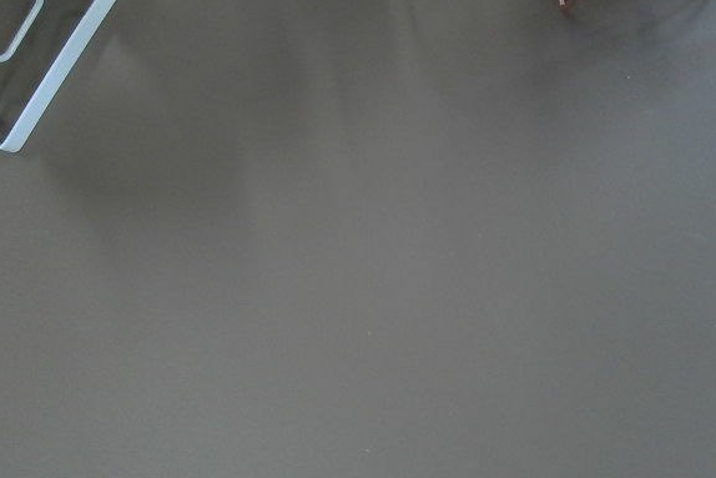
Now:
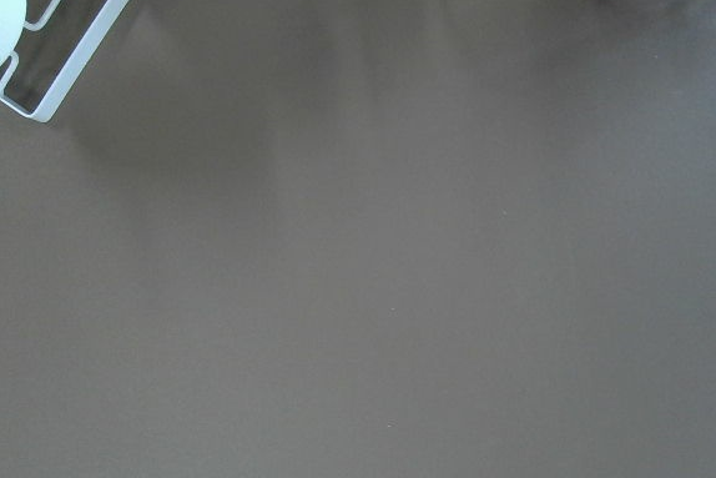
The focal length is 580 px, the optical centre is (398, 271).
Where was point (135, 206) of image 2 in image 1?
[108, 236]
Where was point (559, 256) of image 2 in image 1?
[535, 278]
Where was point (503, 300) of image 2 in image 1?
[480, 323]
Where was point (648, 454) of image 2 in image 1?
[627, 475]
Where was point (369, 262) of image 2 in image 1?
[345, 288]
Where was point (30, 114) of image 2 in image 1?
[0, 145]
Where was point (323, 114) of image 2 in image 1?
[296, 140]
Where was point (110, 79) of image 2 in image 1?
[80, 108]
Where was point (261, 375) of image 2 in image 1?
[238, 403]
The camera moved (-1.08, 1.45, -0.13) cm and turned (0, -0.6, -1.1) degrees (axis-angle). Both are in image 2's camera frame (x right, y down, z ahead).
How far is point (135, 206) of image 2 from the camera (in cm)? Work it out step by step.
In image 1: (108, 236)
Lens distortion: small
Corrected for the turn = (108, 236) rotated by (0, 0.6, 1.1) degrees = (116, 231)
Disparity in y = 231 − 206 = 25 px
Pixels from centre = 231 − 271 = -40 px
Depth = (focal length × move down − pixels from centre × move ahead) ÷ disparity = (580 × 1.45 − (-40) × (-0.13)) ÷ 25 = (841 − 5.2) ÷ 25 = 835.8 ÷ 25 = 33.4 cm
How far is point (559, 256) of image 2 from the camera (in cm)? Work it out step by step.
In image 1: (535, 278)
Lens distortion: small
Corrected for the turn = (535, 278) rotated by (0, 0.6, 1.1) degrees = (541, 281)
Disparity in y = 281 − 256 = 25 px
Pixels from centre = 281 − 271 = 10 px
Depth = (focal length × move down − pixels from centre × move ahead) ÷ disparity = (580 × 1.45 − 10 × (-0.13)) ÷ 25 = (841 − (-1.3)) ÷ 25 = 842.3 ÷ 25 = 33.7 cm
